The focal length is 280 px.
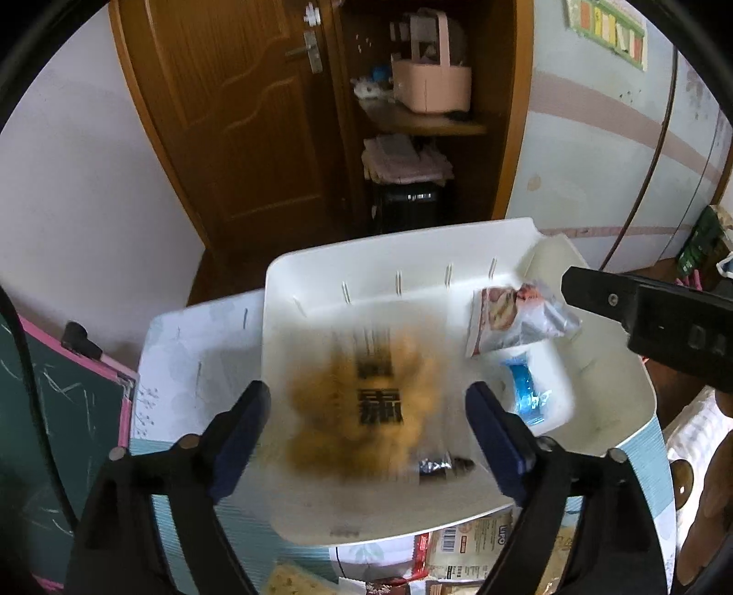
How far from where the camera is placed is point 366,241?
0.845 ft

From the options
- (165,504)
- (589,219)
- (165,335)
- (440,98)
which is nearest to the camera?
(165,504)

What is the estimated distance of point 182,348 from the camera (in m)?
0.314

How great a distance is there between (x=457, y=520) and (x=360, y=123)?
1.249 m

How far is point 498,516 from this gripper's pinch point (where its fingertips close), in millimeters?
170

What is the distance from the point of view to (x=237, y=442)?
0.077m

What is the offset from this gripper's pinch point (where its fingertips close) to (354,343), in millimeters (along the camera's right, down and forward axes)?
(-10, 0, 163)

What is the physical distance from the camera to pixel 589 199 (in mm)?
688

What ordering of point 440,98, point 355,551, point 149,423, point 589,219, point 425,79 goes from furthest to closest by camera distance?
1. point 589,219
2. point 440,98
3. point 425,79
4. point 149,423
5. point 355,551

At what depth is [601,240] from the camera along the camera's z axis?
864 mm

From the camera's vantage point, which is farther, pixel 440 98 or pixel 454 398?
pixel 440 98

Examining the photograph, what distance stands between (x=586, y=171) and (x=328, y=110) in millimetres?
991

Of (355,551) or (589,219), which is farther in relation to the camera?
(589,219)

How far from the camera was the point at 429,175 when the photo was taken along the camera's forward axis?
857mm

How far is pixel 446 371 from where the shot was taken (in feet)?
0.857

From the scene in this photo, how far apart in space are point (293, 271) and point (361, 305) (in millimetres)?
90

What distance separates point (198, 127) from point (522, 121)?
3.952ft

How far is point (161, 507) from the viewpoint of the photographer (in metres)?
0.194

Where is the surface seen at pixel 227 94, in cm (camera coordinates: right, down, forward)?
(-55.1, -87.3, 78.6)

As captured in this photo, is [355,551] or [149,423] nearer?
[355,551]

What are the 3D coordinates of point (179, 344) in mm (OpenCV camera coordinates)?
(-248, 46, 318)

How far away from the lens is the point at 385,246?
0.871ft

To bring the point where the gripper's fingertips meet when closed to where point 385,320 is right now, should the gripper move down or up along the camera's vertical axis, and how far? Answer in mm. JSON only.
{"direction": "up", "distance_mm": 24}

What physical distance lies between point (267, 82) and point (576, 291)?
1.221 meters

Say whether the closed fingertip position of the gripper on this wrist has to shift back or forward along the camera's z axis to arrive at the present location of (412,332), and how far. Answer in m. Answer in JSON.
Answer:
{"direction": "forward", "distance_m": 0.164}

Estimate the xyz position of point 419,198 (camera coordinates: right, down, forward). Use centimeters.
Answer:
(19.2, -38.7, 90.9)

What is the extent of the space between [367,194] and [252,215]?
0.592 metres
